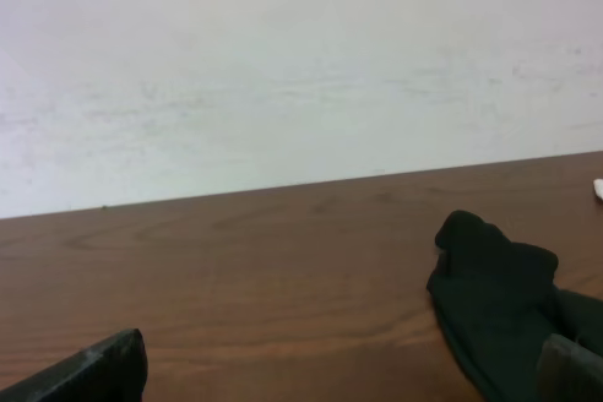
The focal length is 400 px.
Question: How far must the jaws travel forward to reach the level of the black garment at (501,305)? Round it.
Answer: about 7 inches

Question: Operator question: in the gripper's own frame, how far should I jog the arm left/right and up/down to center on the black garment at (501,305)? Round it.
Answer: right by 5 inches, then down by 5 inches

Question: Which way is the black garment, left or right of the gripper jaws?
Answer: right

